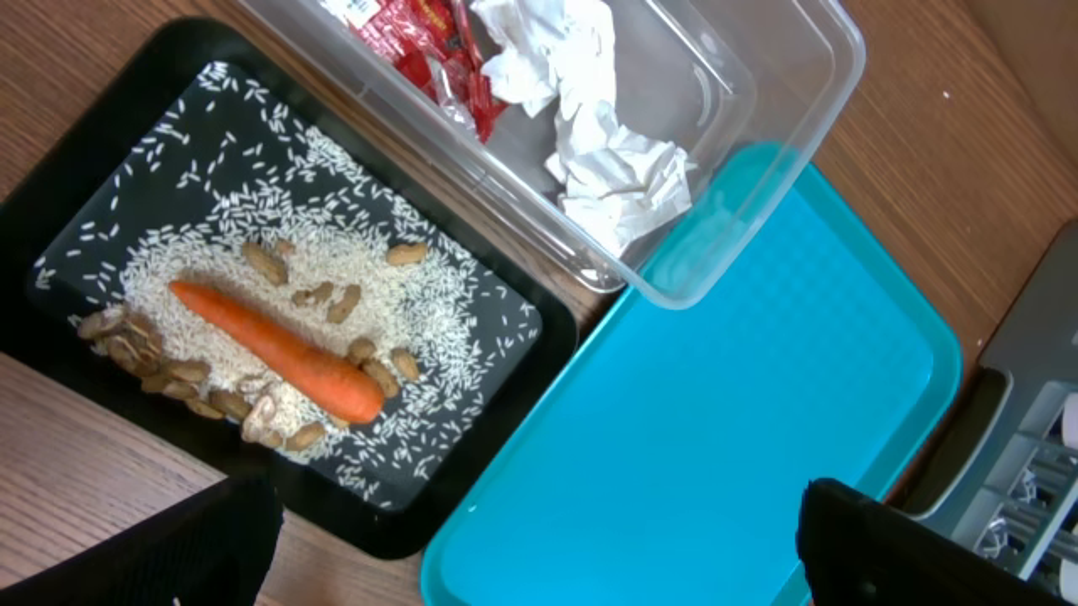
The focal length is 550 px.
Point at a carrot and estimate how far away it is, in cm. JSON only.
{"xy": [330, 381], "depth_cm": 30.7}
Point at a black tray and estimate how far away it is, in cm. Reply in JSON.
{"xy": [192, 42], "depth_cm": 28.2}
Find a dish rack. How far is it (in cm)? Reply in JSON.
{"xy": [1004, 514], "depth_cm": 42.4}
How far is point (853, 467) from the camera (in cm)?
46.4
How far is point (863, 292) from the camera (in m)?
0.441
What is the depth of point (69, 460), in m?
0.301
